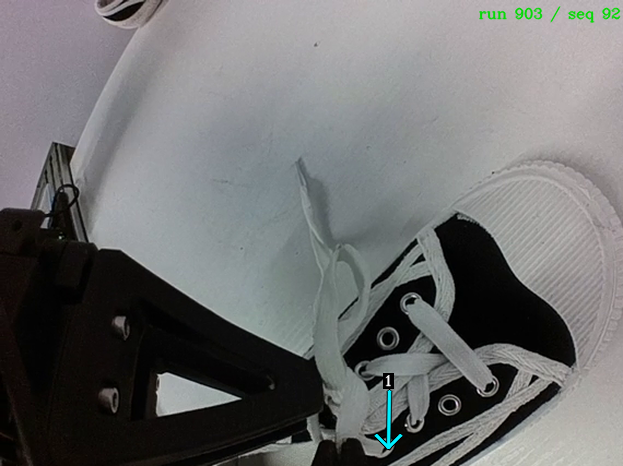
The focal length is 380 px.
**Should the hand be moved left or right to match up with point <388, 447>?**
right

